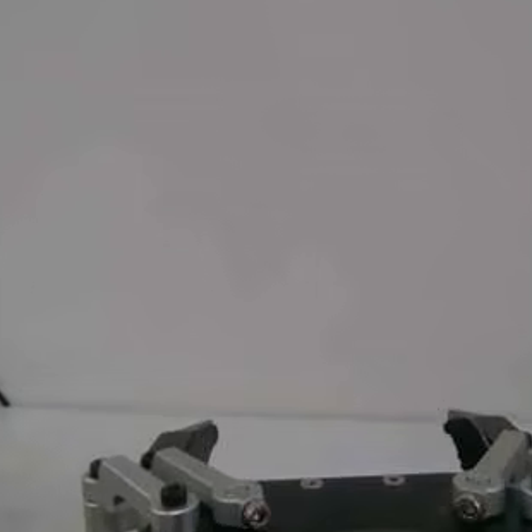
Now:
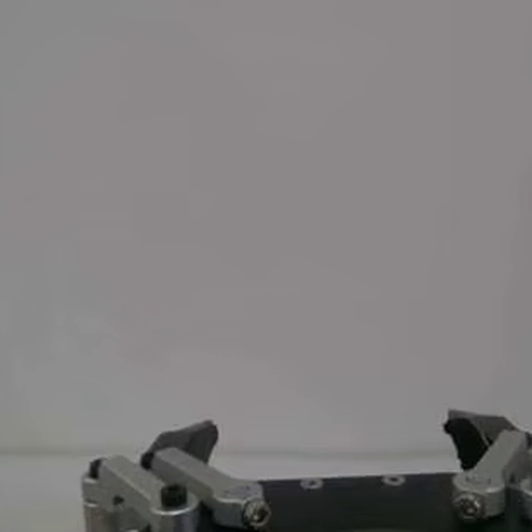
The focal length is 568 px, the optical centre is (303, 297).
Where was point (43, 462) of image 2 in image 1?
[76, 415]
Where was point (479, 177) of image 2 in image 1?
[515, 136]
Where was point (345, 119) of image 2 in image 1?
[380, 75]
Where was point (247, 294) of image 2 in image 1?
[277, 253]
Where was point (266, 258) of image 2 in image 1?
[297, 217]
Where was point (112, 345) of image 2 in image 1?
[143, 302]
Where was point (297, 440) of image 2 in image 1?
[323, 400]
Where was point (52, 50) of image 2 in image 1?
[89, 6]
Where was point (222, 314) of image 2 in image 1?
[251, 273]
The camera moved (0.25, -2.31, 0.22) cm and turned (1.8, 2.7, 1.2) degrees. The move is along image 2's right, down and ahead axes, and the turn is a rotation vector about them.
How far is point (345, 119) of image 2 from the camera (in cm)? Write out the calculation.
In image 1: (380, 75)
Lens distortion: small
With the camera's turn undone = (380, 75) rotated by (-1.8, -2.7, -1.2) degrees = (348, 95)
Disparity in y = 95 - 119 = -24 px
Pixels from centre = 95 - 297 = -202 px
Depth = (focal length × move down - pixels from centre × move ahead) / disparity = (568 × (-2.31) - (-202) × 0.22) / (-24) = (-1312.08 - (-44.44)) / (-24) = -1267.64 / (-24) = 52.8 cm
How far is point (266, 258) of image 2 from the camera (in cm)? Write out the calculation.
In image 1: (297, 217)
Lens distortion: small
With the camera's turn undone = (297, 217) rotated by (-1.8, -2.7, -1.2) degrees = (269, 235)
Disparity in y = 235 - 258 = -23 px
Pixels from centre = 235 - 297 = -62 px
Depth = (focal length × move down - pixels from centre × move ahead) / disparity = (568 × (-2.31) - (-62) × 0.22) / (-23) = (-1312.08 - (-13.64)) / (-23) = -1298.44 / (-23) = 56.5 cm
